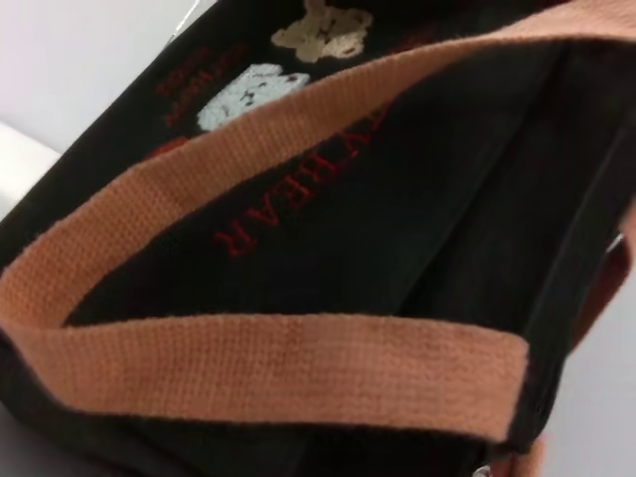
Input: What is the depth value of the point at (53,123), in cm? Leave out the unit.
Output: 83
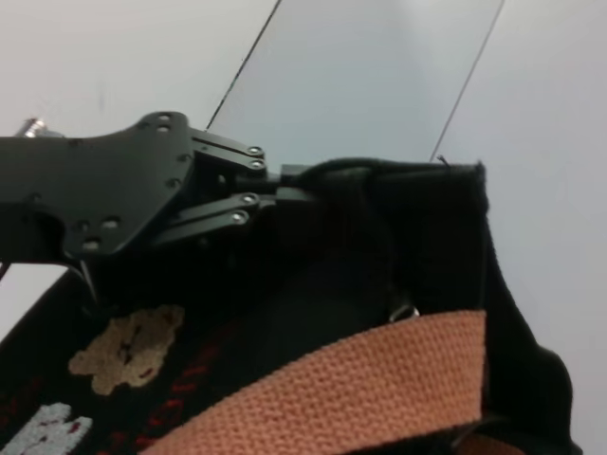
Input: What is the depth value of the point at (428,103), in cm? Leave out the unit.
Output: 69
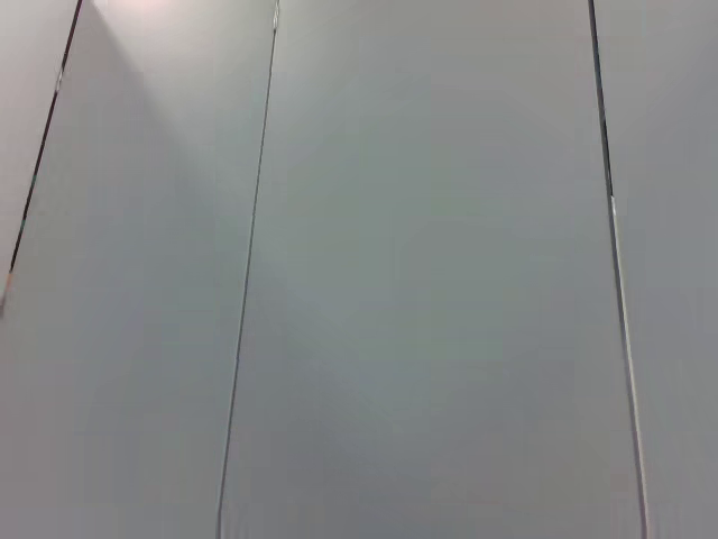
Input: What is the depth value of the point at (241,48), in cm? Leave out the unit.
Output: 90
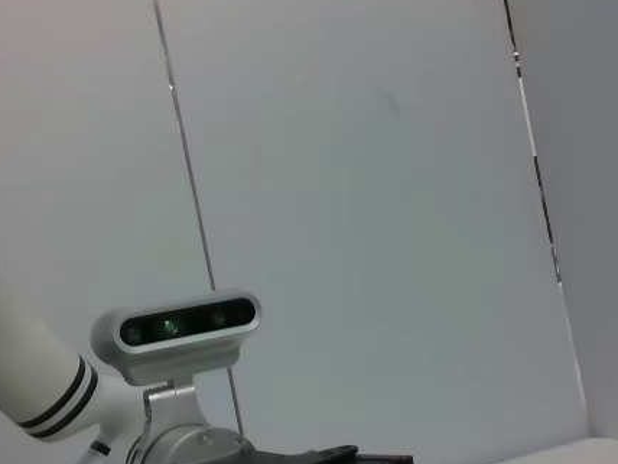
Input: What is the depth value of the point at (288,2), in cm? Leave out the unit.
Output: 99
